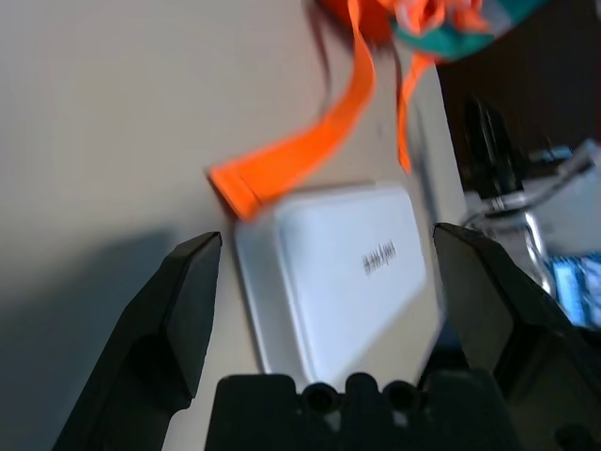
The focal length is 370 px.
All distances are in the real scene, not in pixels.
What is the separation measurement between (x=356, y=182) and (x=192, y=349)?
0.233 metres

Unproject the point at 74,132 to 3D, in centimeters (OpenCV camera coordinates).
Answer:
(-7.0, -2.9, 11.3)

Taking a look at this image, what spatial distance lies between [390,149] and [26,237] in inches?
13.86

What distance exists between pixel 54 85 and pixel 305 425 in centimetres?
11.7

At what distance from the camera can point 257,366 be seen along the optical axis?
168 mm

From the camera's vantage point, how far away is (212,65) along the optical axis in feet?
0.563

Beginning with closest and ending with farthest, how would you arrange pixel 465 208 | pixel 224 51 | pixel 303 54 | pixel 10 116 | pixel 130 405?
pixel 130 405
pixel 10 116
pixel 224 51
pixel 303 54
pixel 465 208

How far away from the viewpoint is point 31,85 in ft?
0.343

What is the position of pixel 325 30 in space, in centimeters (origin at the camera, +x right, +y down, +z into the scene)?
(1.9, -15.9, 29.5)

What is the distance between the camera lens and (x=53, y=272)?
10.4 cm

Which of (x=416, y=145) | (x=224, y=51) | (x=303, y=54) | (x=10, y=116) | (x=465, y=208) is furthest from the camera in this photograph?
(x=465, y=208)

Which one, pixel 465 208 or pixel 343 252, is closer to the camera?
pixel 343 252

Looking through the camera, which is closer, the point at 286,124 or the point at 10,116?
the point at 10,116

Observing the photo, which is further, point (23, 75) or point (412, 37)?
point (412, 37)

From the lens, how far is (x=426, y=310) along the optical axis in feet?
1.365

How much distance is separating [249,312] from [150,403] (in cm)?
9.1

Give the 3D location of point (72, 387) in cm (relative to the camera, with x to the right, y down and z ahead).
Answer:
(-6.5, 4.6, 10.5)

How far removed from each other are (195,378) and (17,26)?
0.109 m

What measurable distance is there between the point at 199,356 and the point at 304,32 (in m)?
0.242

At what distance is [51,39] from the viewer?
4.35 inches

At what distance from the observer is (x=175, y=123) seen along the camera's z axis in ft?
0.486

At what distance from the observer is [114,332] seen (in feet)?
0.252

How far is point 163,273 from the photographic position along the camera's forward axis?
0.309 feet
